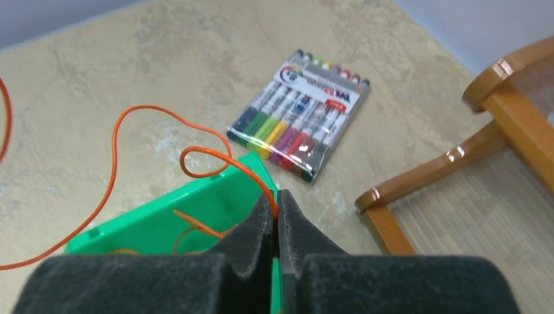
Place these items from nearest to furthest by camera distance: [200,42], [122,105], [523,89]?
[523,89], [122,105], [200,42]

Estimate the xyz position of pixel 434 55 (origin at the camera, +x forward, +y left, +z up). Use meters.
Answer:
(0.405, -0.191, 0.123)

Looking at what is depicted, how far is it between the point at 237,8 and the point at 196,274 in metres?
0.463

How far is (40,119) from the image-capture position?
0.364m

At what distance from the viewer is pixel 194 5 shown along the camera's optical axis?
44.9cm

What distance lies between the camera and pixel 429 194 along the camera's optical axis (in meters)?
0.319

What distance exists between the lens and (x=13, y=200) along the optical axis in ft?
1.050

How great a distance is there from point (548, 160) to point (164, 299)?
0.192 metres

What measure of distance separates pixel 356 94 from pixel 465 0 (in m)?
0.164

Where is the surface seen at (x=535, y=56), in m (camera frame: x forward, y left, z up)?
(0.169, -0.132, 0.051)

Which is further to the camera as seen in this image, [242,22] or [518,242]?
[242,22]

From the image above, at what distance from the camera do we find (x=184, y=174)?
33.1 cm

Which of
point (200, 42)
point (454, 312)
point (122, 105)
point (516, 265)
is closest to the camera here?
point (454, 312)

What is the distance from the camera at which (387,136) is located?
1.150 feet

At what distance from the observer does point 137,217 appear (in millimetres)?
228

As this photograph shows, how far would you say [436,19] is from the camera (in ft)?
1.355

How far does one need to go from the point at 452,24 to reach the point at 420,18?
0.153ft

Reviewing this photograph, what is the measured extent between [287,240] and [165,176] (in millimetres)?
268

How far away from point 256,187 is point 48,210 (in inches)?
8.21

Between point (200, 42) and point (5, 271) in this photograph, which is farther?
point (200, 42)

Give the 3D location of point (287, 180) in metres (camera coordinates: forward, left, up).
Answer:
(0.328, -0.010, -0.023)

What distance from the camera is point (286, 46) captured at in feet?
1.351

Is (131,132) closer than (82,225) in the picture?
No
